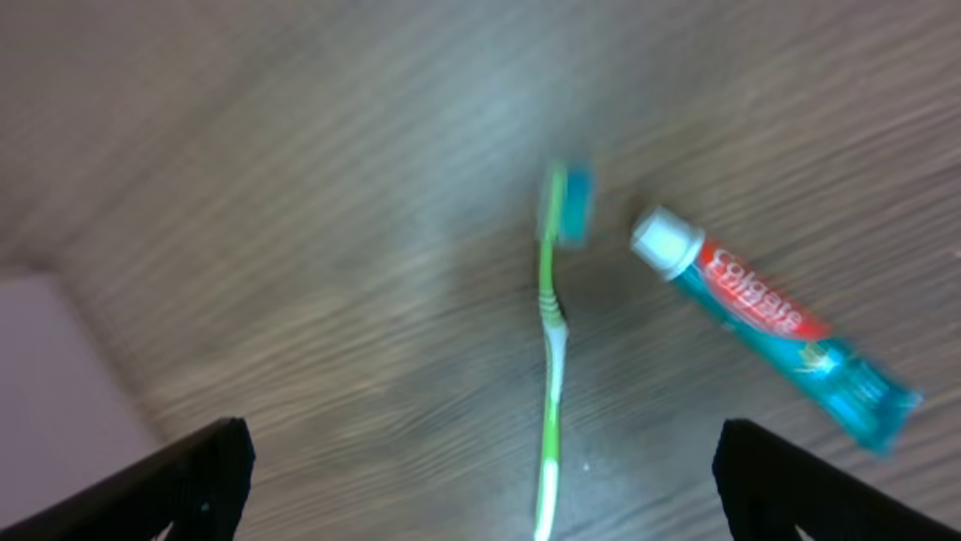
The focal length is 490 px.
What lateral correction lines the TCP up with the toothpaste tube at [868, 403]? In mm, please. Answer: 171 right
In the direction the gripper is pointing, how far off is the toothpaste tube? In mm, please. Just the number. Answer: 97
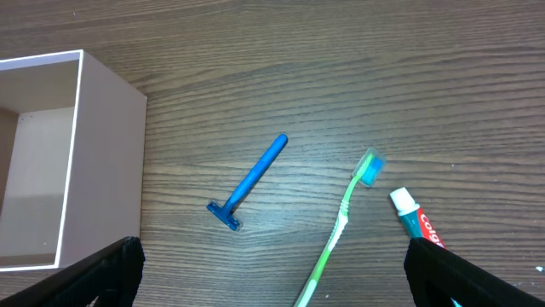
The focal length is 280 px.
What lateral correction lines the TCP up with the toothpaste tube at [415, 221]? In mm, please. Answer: 134 right
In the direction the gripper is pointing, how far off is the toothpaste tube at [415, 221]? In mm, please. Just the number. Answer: 135
